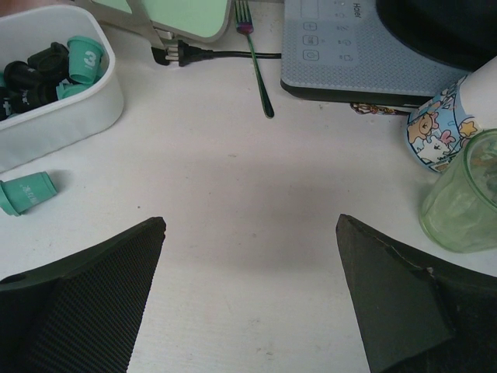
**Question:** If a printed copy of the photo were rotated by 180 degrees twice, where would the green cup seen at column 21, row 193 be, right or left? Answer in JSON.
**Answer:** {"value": "left"}

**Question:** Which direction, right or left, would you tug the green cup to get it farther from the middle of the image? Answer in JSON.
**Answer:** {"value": "left"}

